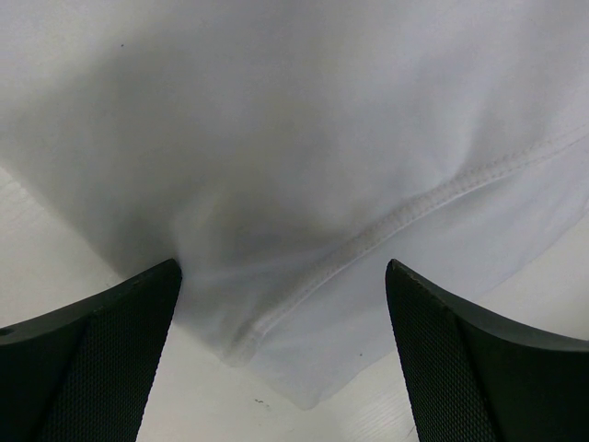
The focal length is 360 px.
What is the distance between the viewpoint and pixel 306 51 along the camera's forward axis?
4.91 inches

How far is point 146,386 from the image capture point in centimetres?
11.6

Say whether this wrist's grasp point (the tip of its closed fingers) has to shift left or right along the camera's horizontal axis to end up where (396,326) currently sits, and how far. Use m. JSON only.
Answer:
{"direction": "right", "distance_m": 0.043}

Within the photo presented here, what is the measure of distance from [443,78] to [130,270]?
14.7cm

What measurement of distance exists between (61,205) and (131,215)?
0.024m

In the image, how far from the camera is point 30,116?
114 millimetres

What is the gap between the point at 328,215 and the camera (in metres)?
0.157

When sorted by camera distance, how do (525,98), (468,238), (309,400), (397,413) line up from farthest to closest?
(397,413), (309,400), (468,238), (525,98)

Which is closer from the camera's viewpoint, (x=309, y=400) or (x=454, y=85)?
(x=454, y=85)

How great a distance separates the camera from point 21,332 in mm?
74

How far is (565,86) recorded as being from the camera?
0.510ft

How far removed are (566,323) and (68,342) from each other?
0.949ft

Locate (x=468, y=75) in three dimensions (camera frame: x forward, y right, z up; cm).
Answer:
(14.3, 6.9, 5.9)

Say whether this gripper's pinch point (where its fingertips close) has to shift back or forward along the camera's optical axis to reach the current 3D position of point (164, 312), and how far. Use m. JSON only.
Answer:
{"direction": "back", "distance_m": 0.020}

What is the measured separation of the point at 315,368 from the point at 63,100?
0.562 ft

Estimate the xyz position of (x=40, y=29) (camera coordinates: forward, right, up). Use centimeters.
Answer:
(10.5, -7.5, 5.7)

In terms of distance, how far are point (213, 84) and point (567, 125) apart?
16.0 cm

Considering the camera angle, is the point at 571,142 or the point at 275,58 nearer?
the point at 275,58

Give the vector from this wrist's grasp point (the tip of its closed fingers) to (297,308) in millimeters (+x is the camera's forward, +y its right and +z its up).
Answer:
(28, 8, -24)

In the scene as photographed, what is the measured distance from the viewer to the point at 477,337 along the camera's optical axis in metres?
0.073

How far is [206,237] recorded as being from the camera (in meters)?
0.148

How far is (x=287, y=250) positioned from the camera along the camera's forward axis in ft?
0.526

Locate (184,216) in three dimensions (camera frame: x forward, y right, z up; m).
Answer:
(0.142, -0.043, 0.003)

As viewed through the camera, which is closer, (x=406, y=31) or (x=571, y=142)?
(x=406, y=31)

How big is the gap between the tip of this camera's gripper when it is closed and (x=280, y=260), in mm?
13

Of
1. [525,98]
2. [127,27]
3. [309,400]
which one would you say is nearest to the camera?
[127,27]

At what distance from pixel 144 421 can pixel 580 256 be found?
0.868 feet
